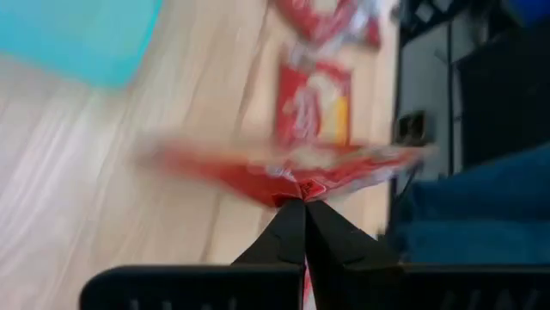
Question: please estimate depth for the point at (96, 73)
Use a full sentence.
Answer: From the viewpoint of this photo, the point at (96, 73) is 219mm away.

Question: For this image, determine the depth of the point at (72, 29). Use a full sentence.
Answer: Along the camera's viewing axis, the point at (72, 29) is 215mm out.

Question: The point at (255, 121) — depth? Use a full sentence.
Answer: The range from the camera to the point at (255, 121) is 287mm.

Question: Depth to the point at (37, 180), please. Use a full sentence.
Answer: The distance from the camera to the point at (37, 180) is 188mm.

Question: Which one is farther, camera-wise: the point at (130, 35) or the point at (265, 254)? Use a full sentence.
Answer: Seen from the camera, of the point at (130, 35) and the point at (265, 254) the further one is the point at (130, 35).

